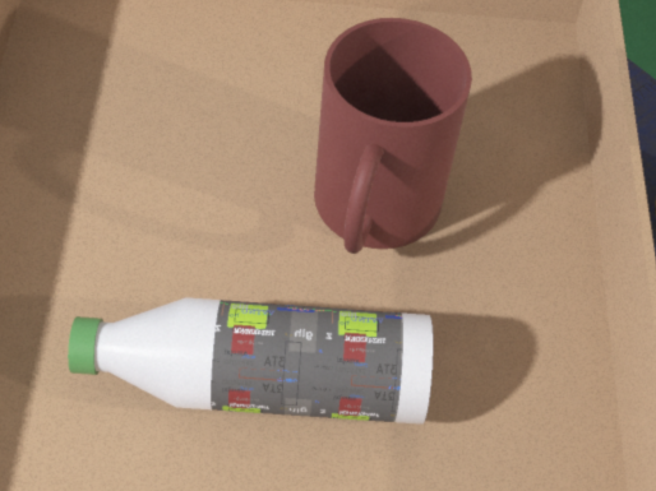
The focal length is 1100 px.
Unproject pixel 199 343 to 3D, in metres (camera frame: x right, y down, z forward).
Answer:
(-0.065, 0.049, 0.555)

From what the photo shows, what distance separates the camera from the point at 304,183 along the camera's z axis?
0.69 meters

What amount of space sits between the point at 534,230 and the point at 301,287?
0.493ft

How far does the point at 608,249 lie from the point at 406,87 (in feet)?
0.51

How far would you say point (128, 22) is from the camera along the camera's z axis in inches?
29.84

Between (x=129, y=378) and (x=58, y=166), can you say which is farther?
(x=58, y=166)

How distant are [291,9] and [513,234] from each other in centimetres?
23.4

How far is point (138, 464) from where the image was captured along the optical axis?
57.7 centimetres

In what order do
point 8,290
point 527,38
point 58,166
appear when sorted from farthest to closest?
point 527,38
point 58,166
point 8,290

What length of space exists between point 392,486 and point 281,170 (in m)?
0.22

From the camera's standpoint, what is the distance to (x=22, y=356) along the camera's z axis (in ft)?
2.00

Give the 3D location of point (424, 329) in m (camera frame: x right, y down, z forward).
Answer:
(0.050, 0.043, 0.567)

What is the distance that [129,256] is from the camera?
65.0cm

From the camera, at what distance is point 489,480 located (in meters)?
0.58

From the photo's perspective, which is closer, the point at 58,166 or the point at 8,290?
the point at 8,290

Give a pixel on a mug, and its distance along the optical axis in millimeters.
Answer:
(397, 154), 589 millimeters

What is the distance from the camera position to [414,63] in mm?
637

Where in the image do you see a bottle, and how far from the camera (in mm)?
(267, 359), 555 mm

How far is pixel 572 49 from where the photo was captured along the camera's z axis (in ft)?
2.52
